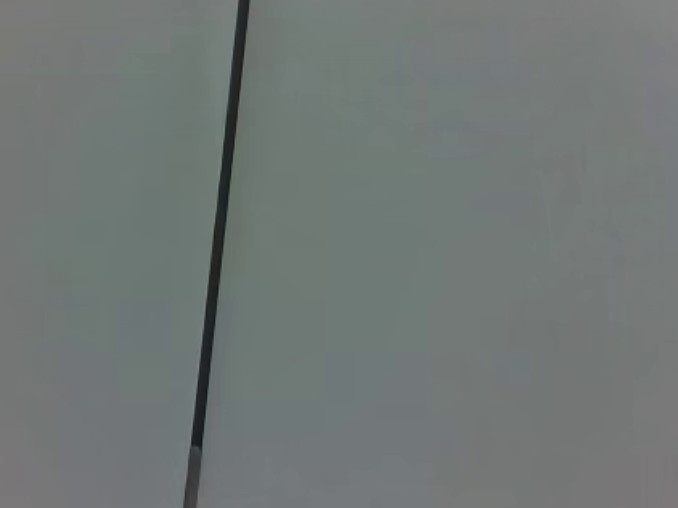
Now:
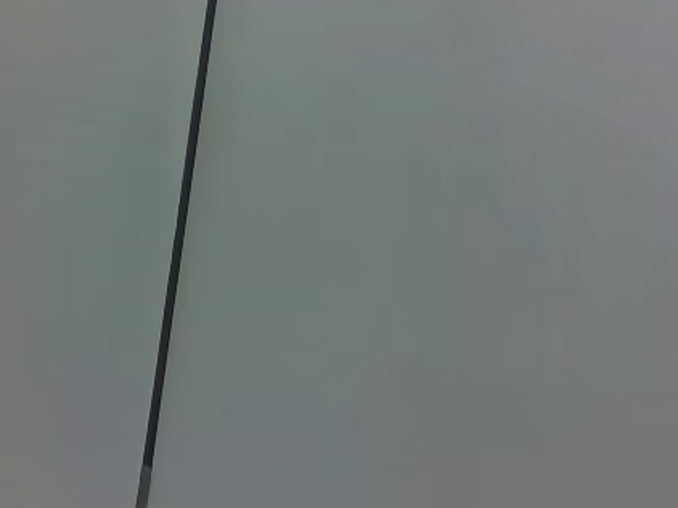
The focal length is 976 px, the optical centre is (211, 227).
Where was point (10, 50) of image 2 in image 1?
out of view
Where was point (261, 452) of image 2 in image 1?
[331, 426]
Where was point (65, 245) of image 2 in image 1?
[88, 187]
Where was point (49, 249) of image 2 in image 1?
[69, 194]
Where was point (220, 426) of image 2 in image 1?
[282, 397]
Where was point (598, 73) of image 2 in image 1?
out of view
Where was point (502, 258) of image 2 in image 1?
[615, 186]
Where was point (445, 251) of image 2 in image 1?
[547, 180]
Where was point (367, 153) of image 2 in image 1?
[447, 65]
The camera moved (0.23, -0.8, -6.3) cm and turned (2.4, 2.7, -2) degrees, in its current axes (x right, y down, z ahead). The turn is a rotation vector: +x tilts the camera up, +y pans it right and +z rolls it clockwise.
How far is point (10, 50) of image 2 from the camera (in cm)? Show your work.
In image 1: out of view, so can't triangulate
Estimated depth: about 37.5 cm
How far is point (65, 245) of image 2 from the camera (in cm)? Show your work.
In image 1: (88, 187)
Lens distortion: small
Without the rotation = (88, 187) rotated by (-2.4, -2.7, 2) degrees = (42, 223)
Shift in x = 42 - 65 = -23 px
Pixels from centre = 42 - 211 = -169 px
Depth = (focal length * move right - pixels from centre * move ahead) / shift = (976 * 0.23 - (-169) * (-6.3)) / (-23) = (224.48 - 1064.7) / (-23) = -840.22 / (-23) = 36.5 cm
